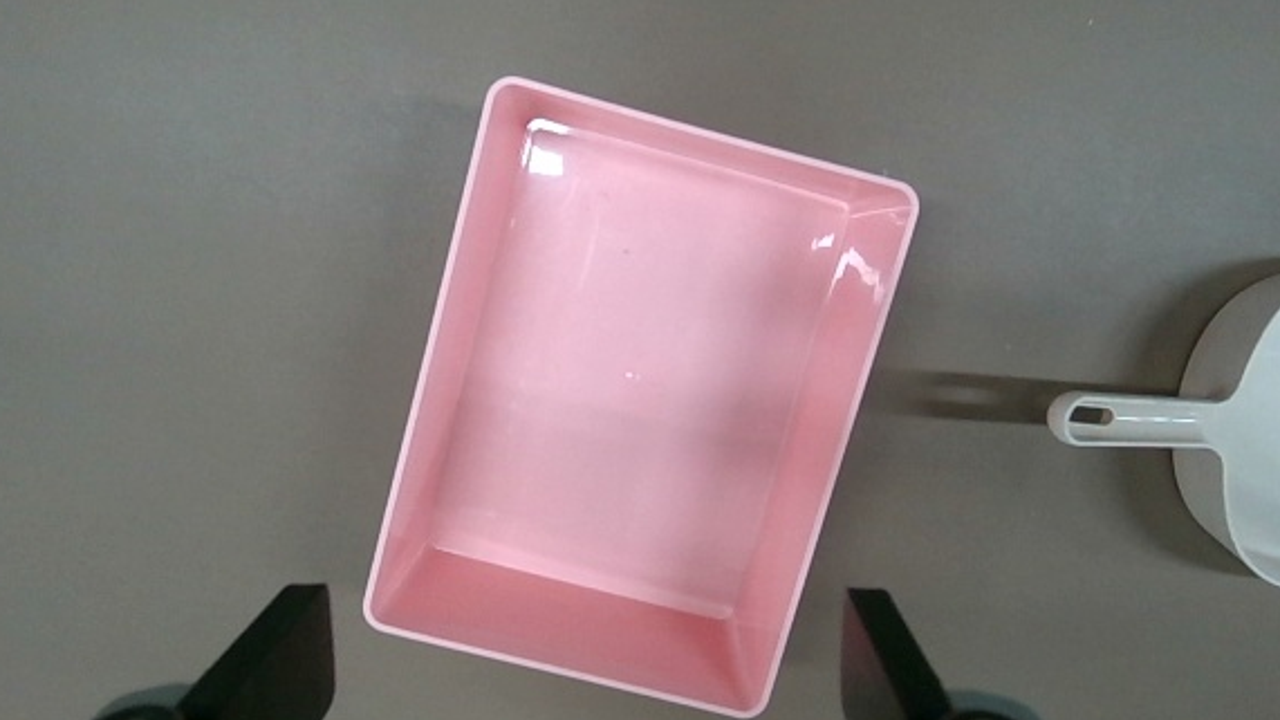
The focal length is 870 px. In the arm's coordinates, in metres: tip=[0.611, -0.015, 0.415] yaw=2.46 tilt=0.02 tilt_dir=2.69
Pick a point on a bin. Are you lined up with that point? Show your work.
Bin: at (646, 400)
Spot straight below the gripper: (612, 352)
Error right in the picture ≈ 0.022 m
Error up in the picture ≈ -0.034 m
Picture right, in the arm's axes = (cos(yaw), sin(yaw)) = (cos(2.46), sin(2.46)) = (-0.777, 0.630)
Picture up, in the arm's axes = (-sin(yaw), cos(yaw)) = (-0.630, -0.777)
Move = error right · picture right + error up · picture up = 0.022 · (-0.777, 0.630) + (-0.034) · (-0.630, -0.777) = (0.004, 0.040) m
Goal = tip + move = (0.611, -0.015) + (0.004, 0.040) = (0.615, 0.025) m
Length of the move = √(0.004² + 0.040²) = 0.040 m
Lined up (within 0.02 m)? 0.040 ≥ 0.02, so no
